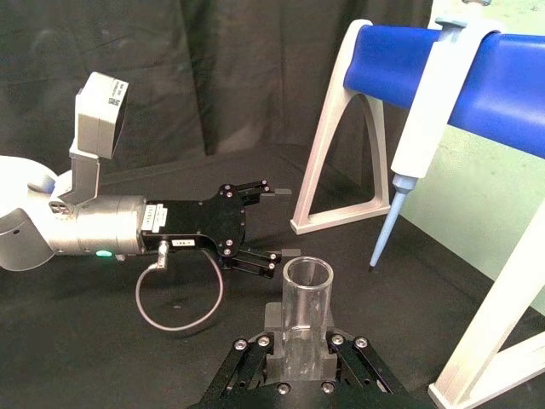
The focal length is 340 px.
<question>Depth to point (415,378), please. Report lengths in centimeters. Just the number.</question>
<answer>31.3</answer>
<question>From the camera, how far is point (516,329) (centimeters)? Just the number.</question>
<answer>34.9</answer>
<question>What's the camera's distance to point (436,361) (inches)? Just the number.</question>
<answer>12.8</answer>
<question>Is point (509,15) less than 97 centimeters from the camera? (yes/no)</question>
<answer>Yes.</answer>
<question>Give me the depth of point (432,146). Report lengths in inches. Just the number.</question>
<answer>10.4</answer>
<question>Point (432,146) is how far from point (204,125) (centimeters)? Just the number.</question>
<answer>54.2</answer>
